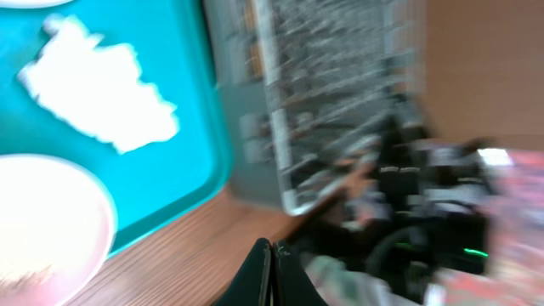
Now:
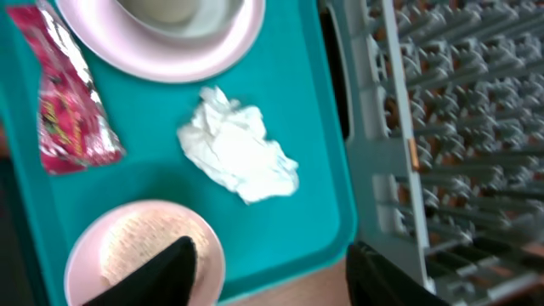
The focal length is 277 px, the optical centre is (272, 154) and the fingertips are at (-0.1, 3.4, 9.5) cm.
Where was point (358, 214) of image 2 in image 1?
[227, 152]
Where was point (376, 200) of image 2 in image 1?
[243, 138]
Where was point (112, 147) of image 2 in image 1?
out of view
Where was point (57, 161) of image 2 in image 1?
out of view
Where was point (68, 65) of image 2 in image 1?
out of view
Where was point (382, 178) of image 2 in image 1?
[248, 118]
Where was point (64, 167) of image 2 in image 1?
out of view
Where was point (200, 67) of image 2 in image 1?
out of view
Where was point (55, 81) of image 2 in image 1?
out of view
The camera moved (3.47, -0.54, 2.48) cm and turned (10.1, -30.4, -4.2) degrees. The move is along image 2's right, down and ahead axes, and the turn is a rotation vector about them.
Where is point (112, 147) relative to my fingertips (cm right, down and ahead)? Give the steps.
Same point in image 1: out of view, so can't triangulate
Estimated depth ≈ 24.8 cm
Right of the camera ≈ -14.5 cm
Down from the camera ≈ -0.6 cm
Offset = (right, down, depth) − fingertips = (-14.5, -0.6, 24.8) − (-0.1, 3.4, 9.5) = (-14.4, -4.0, 15.3) cm
Between the fingers? no
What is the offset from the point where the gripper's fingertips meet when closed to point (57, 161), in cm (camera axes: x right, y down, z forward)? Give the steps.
Same point in image 1: out of view, so can't triangulate
Estimated depth ≈ 23.2 cm
Right of the camera ≈ -18.3 cm
Down from the camera ≈ 0.7 cm
Offset = (right, down, depth) − fingertips = (-18.3, 0.7, 23.2) − (-0.1, 3.4, 9.5) = (-18.2, -2.7, 13.7) cm
Between the fingers? no
